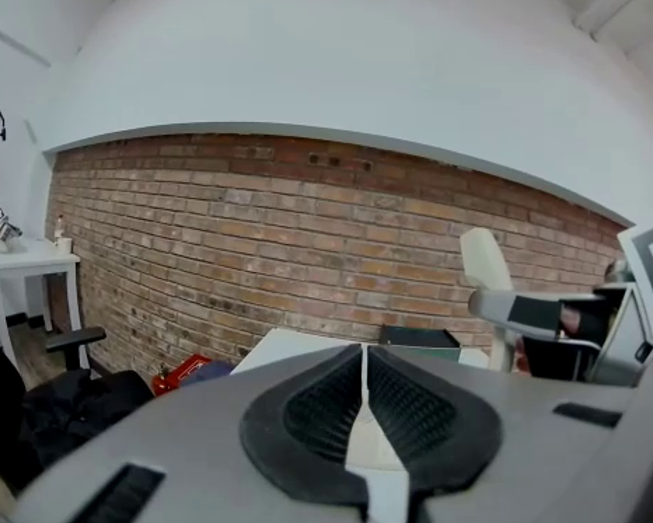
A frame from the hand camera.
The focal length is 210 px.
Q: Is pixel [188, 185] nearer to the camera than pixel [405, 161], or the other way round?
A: pixel [405, 161]
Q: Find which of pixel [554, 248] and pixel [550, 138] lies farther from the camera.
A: Pixel [554, 248] lies farther out.
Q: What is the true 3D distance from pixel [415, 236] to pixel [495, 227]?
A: Close to 33.6 cm.
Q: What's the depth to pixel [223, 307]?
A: 81.9 cm, roughly.
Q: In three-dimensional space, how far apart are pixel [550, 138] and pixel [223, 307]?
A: Approximately 142.7 cm.
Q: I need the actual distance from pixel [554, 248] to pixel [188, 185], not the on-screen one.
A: Roughly 161.2 cm in a straight line.
